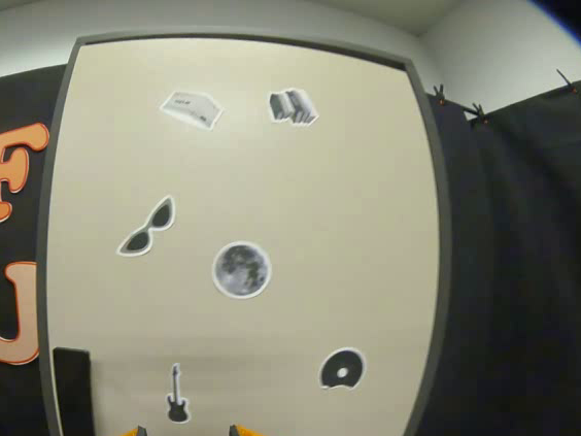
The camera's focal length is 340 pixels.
- Estimate how far from the lens the point at (11, 334) is. [mm] Answer in JSON.
- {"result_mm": 532}
- Estimate how far from the lens the point at (16, 306) is. [mm] Answer in JSON.
- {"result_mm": 552}
- Estimate how far from the lens the point at (5, 370) is. [mm] Answer in JSON.
- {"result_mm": 501}
- Estimate how far from the lens the point at (35, 51) is. [mm] Answer in JSON.
- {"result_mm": 877}
- Estimate how far from the lens the point at (7, 148) is. [mm] Answer in JSON.
- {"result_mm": 609}
- Estimate how far from the lens the point at (9, 128) is. [mm] Answer in JSON.
- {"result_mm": 646}
- If you measured straight from the point at (11, 334) to the point at (9, 128) with a ruler, what would you get in mm? Answer in JSON.
- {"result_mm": 651}
